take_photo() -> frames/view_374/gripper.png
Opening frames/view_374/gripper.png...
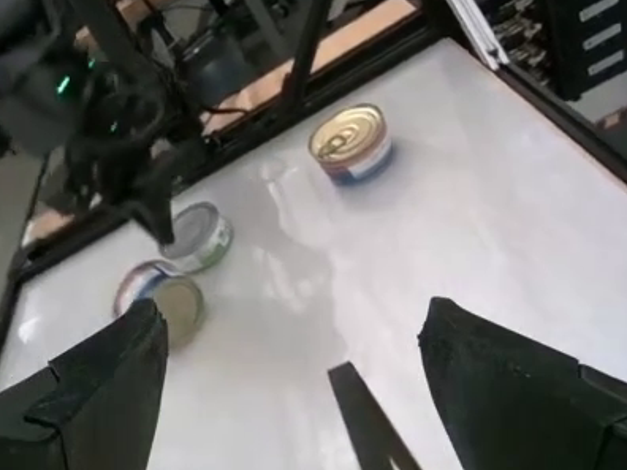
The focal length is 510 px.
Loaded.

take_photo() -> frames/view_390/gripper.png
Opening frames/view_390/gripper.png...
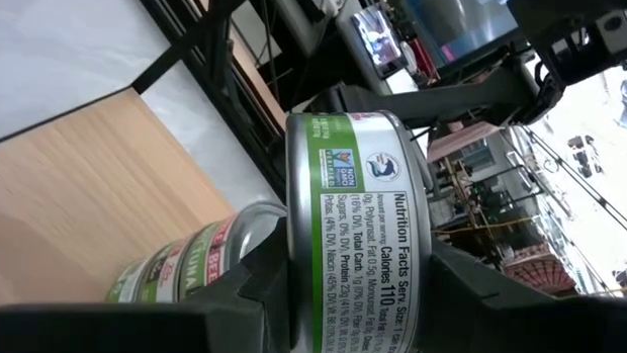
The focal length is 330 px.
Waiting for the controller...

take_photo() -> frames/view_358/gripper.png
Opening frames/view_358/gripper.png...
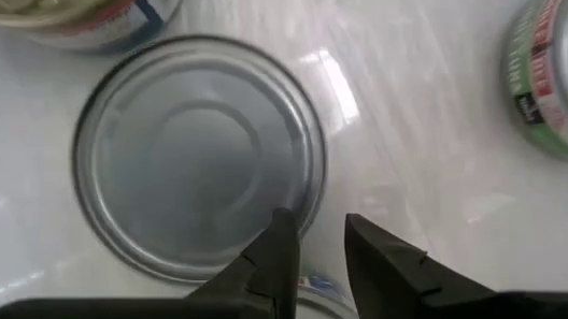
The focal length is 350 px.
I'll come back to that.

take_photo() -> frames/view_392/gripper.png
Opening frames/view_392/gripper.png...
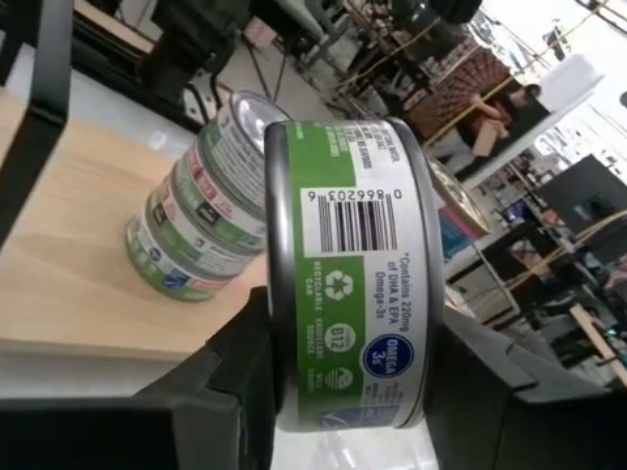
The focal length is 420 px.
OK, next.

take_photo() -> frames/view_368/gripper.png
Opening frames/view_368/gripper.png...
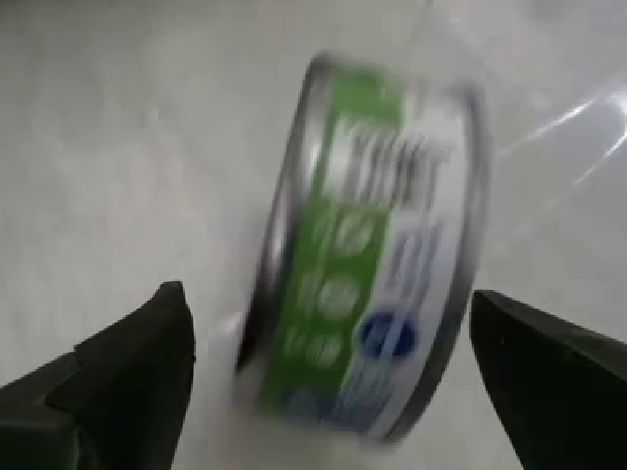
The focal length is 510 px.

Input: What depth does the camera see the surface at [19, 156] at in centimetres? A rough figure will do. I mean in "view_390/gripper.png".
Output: 17 cm
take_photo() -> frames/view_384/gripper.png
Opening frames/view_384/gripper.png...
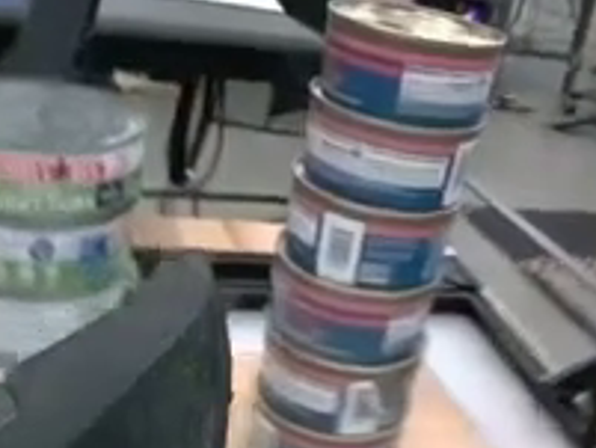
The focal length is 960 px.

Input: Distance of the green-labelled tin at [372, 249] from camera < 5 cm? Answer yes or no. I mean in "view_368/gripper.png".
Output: no
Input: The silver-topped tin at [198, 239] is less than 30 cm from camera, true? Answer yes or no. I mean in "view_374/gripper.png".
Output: no
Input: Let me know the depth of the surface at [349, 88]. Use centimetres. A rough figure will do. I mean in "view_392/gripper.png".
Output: 473 cm
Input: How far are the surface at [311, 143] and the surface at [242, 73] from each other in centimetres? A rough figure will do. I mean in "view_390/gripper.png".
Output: 45 cm
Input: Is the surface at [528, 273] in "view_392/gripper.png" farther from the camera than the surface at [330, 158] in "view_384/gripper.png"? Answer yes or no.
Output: yes
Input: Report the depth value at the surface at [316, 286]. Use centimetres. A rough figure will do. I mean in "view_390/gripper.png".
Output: 8 cm
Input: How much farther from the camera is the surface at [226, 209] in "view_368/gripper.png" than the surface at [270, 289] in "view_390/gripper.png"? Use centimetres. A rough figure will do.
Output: 11 cm
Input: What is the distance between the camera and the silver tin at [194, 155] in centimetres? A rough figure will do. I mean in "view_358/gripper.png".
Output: 14 cm
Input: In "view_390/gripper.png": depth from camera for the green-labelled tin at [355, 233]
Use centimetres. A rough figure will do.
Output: 8 cm
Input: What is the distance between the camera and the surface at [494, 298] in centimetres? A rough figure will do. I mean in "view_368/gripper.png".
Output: 10 cm
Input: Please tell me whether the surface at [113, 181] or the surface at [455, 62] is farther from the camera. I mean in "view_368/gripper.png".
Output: the surface at [455, 62]
